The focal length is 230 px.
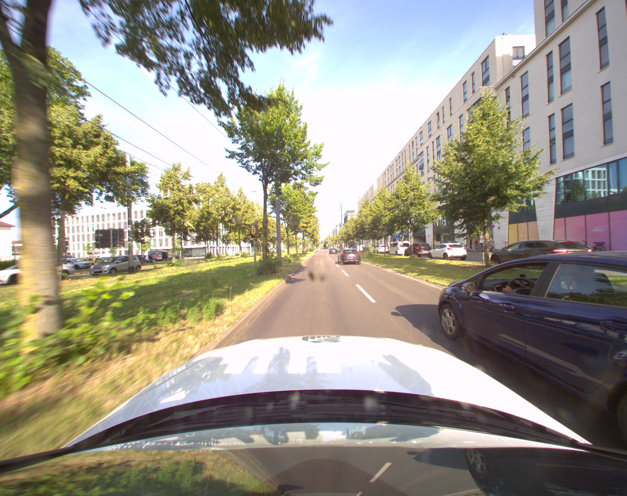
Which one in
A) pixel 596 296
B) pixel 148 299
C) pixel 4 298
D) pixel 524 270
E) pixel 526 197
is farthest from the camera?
pixel 526 197

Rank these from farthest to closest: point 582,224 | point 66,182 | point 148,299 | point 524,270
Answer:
point 582,224 → point 66,182 → point 148,299 → point 524,270

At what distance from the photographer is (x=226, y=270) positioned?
1787 centimetres

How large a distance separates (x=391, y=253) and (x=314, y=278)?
25.4m

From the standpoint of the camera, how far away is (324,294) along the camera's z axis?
25.8 ft

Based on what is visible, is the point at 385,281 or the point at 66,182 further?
the point at 66,182

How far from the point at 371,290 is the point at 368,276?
407 cm

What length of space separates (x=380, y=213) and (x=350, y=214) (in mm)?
31068

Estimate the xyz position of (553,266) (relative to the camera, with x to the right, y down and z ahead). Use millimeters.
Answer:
(2415, 202, 2402)

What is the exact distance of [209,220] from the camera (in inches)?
1178

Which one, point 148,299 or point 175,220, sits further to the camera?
point 175,220

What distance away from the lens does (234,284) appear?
9910 mm

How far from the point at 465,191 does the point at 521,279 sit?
35.1ft

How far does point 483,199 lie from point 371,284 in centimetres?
820

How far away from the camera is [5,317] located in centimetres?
551

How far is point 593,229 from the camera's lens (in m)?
18.9

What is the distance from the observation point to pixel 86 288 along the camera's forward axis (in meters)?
10.4

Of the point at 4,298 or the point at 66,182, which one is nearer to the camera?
the point at 4,298

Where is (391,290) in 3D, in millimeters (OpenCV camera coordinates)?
(2620, 1546, 8409)

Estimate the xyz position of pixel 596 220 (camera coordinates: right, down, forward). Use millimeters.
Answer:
(22197, -2058, 18667)

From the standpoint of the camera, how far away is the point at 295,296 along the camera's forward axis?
765 centimetres

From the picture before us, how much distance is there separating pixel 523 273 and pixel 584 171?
26592 mm

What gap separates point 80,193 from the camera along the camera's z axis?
13921 millimetres
